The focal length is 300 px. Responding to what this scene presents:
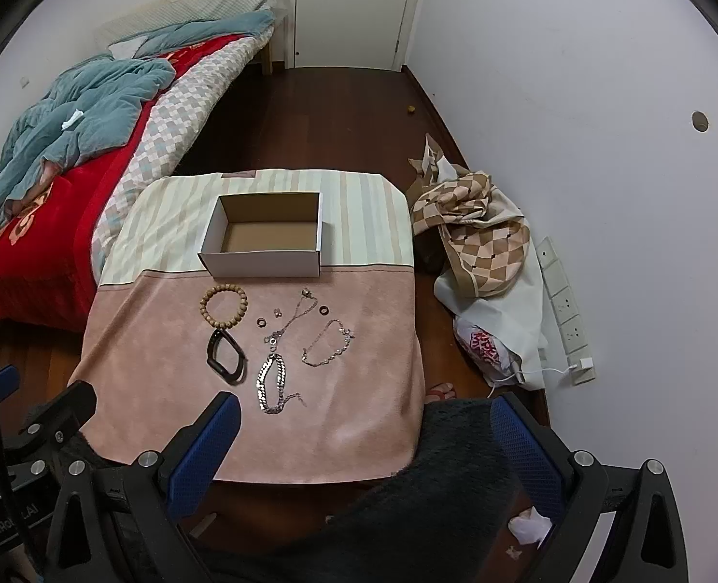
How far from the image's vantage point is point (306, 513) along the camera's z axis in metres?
0.640

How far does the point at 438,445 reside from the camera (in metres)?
0.320

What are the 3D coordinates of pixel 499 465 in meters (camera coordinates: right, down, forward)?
(0.153, 0.187, 0.256)

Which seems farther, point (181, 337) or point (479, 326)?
point (479, 326)

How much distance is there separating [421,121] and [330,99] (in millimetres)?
572

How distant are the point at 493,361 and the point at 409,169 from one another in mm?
960

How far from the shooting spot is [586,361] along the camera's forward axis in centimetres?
57.6

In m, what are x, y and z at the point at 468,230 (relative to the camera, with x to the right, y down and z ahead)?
(0.339, -0.194, 0.876)

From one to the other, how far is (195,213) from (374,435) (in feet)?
1.612

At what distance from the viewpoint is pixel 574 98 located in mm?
531

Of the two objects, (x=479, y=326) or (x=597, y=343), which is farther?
(x=479, y=326)

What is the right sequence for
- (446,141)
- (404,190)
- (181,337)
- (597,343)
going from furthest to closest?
(446,141) → (404,190) → (597,343) → (181,337)

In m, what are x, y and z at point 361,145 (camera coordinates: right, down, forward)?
(0.011, -0.721, 1.347)

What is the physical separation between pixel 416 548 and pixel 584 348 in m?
0.679

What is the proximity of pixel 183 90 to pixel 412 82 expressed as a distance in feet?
5.506

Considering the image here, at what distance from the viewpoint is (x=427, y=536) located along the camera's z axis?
23.0 centimetres

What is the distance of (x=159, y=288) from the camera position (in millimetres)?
418

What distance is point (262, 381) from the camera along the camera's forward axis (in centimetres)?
37.6

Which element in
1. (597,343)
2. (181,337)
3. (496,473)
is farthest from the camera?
(597,343)

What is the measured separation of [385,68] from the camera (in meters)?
1.911

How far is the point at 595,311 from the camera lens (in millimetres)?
589

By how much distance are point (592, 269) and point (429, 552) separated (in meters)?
0.734

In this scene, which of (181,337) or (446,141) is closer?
(181,337)
